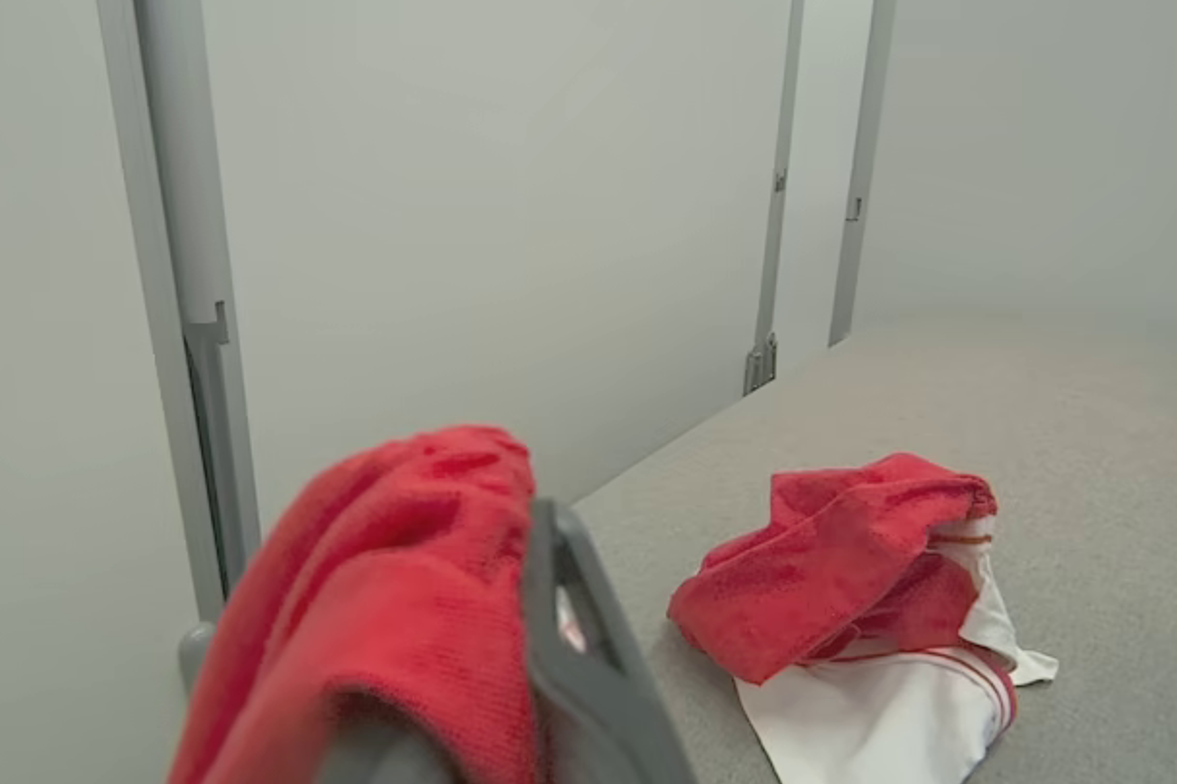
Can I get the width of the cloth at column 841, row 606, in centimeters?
About 14.1 cm across.

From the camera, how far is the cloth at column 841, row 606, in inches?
17.1 in, roughly.

